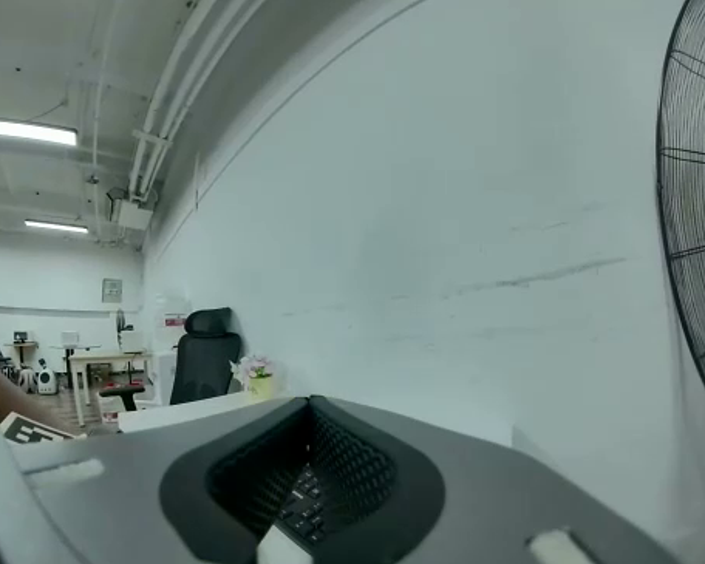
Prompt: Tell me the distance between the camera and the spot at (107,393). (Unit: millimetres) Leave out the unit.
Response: 657

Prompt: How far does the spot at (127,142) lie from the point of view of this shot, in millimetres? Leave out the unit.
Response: 1885

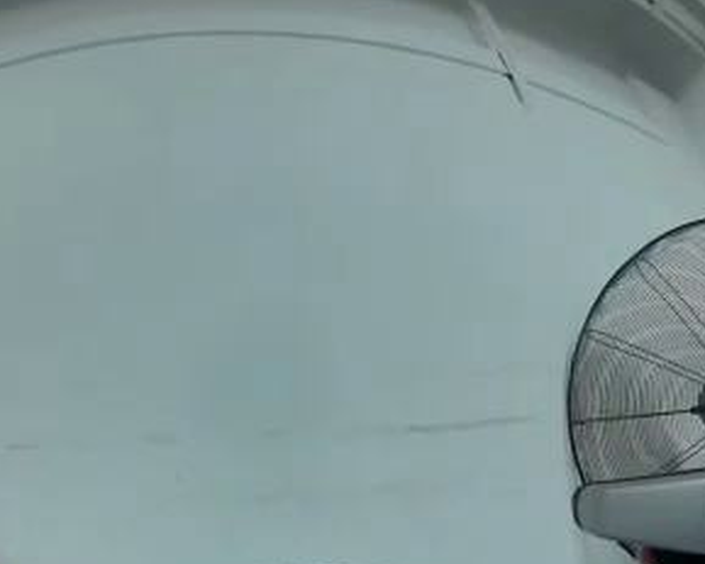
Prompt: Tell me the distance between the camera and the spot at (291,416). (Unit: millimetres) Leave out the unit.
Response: 576

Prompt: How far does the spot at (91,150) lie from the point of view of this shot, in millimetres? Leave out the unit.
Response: 711

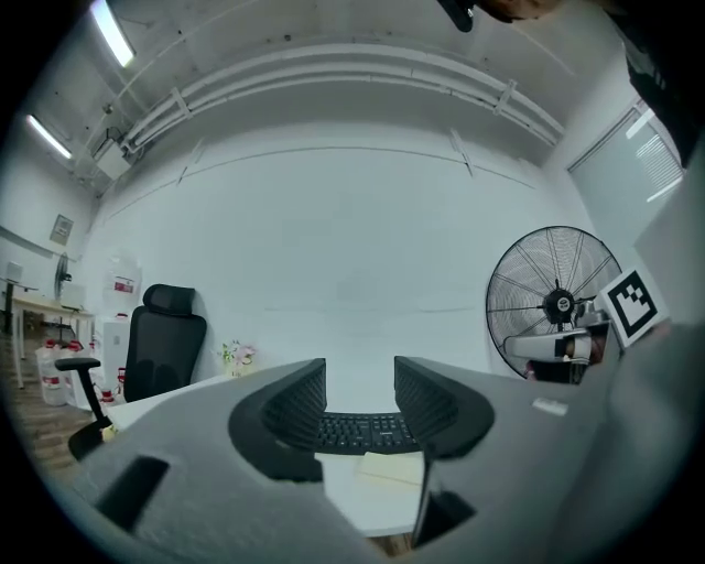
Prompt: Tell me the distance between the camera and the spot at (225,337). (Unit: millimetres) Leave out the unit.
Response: 666

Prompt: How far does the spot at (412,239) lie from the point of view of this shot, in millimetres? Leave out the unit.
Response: 808

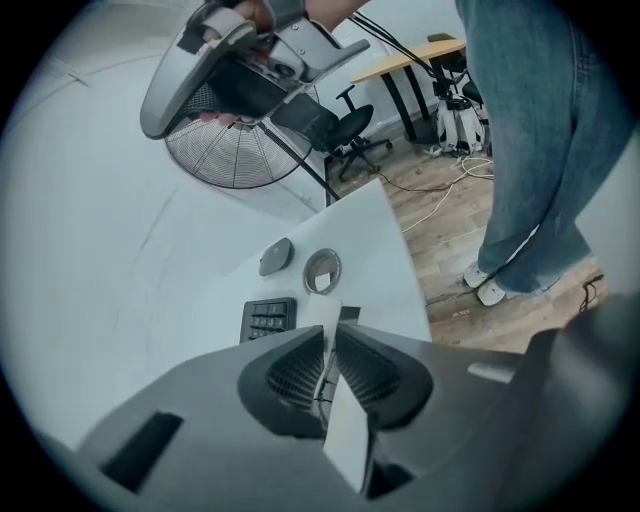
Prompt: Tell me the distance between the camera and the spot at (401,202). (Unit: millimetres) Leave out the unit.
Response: 983

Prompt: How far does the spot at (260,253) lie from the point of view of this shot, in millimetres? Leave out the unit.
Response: 356

